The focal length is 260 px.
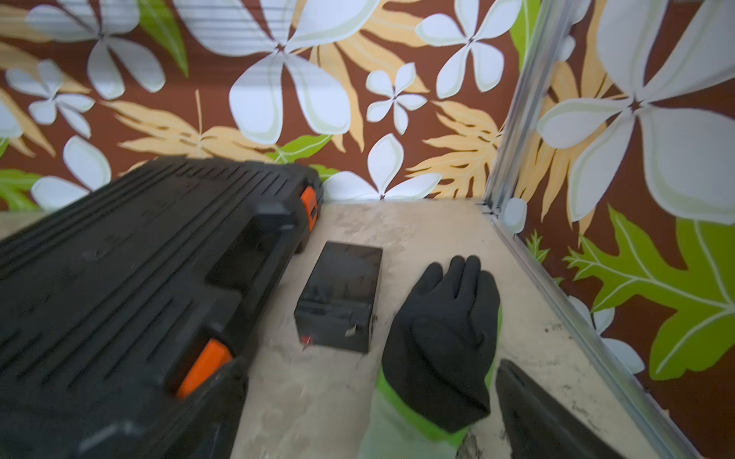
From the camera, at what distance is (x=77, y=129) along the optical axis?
0.403 metres

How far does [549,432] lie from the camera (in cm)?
6.6

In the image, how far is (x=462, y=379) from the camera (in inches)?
8.23

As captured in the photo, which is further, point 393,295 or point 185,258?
point 393,295

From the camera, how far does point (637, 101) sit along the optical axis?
276 millimetres

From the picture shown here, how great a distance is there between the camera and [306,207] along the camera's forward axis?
34.9 centimetres

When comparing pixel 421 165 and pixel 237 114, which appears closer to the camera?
pixel 237 114

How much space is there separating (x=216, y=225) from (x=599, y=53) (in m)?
0.488

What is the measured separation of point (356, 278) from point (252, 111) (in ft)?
1.032

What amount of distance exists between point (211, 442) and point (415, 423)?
15.0 cm

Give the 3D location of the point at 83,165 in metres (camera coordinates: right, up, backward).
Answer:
(-0.475, 0.099, -0.434)

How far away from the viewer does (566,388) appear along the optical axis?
230 mm

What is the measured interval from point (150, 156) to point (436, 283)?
1.622ft

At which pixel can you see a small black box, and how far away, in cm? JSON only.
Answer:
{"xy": [338, 301], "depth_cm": 23.7}

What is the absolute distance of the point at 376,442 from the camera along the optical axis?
7.10 inches

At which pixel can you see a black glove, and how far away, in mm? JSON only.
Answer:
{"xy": [445, 338], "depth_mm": 238}

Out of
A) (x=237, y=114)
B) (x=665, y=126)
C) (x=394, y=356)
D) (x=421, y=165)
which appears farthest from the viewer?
(x=421, y=165)

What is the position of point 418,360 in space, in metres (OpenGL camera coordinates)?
(0.047, -0.110, -0.231)

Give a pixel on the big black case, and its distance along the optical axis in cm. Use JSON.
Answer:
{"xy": [139, 278], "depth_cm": 21.7}

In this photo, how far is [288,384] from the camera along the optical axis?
0.228 m
